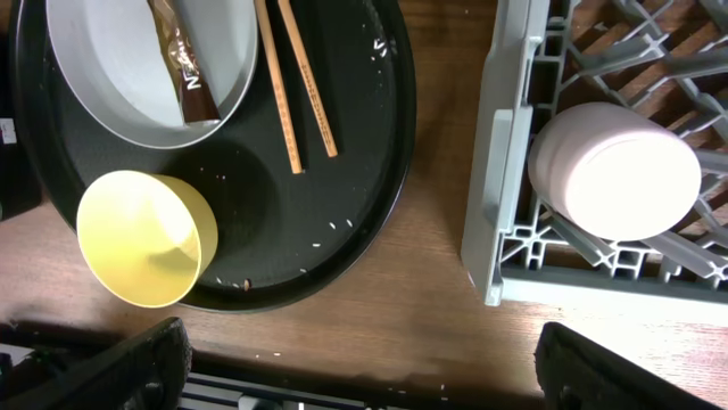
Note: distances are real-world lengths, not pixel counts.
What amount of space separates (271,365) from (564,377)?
34.8 cm

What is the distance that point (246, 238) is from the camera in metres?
0.343

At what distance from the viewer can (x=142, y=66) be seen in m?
0.321

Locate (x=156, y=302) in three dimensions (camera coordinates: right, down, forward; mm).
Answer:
(-175, 84, 315)

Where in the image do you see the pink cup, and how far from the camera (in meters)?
[614,171], 0.175 meters

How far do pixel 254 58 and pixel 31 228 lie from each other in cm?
32.7

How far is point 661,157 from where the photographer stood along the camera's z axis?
0.554ft

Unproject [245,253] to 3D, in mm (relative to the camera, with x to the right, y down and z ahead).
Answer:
(-109, 47, 347)

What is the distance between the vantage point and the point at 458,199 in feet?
0.986

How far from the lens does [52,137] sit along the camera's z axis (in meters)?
0.354

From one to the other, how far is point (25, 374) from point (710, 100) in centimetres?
62.3

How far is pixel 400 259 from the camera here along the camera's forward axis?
32.2 centimetres

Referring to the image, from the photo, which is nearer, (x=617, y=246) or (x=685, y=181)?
(x=685, y=181)

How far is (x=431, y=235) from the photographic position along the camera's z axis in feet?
1.023

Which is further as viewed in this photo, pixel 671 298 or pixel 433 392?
pixel 433 392

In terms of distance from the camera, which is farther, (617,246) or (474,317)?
(474,317)

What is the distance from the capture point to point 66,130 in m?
0.354

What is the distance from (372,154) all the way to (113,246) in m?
0.256
